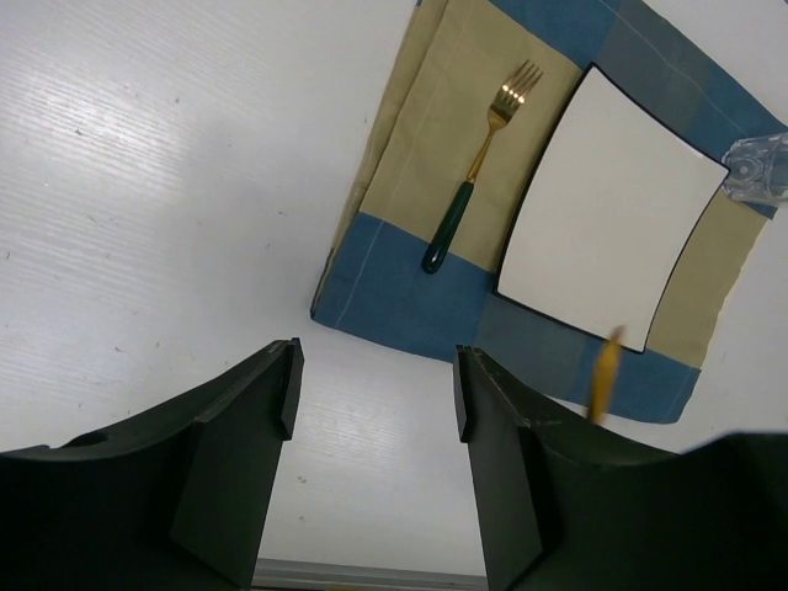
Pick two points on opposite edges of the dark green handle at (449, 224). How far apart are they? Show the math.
Physical size ≈ 8.4 cm
Edges: (426, 272), (470, 183)
Size in pixels = √((470 − 426)² + (272 − 183)²) = 99 px
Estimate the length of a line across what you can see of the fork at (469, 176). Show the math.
Physical size ≈ 19.2 cm
Edges: (422, 266), (530, 63)
Size in pixels = √((530 − 422)² + (266 − 63)²) = 230 px
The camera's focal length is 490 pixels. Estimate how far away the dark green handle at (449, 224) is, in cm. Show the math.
Depth = focal length × physical size ÷ size in pixels = 490 × 8.4 ÷ 99 = 41.6 cm
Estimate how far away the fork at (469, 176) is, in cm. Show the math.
Depth = focal length × physical size ÷ size in pixels = 490 × 19.2 ÷ 230 = 40.9 cm
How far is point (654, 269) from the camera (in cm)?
50.2
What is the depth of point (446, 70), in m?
0.377
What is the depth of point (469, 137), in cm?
39.9
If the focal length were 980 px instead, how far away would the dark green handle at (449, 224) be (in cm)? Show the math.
Depth = focal length × physical size ÷ size in pixels = 980 × 8.4 ÷ 99 = 83.2 cm
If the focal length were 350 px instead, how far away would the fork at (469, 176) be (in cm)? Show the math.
Depth = focal length × physical size ÷ size in pixels = 350 × 19.2 ÷ 230 = 29.2 cm
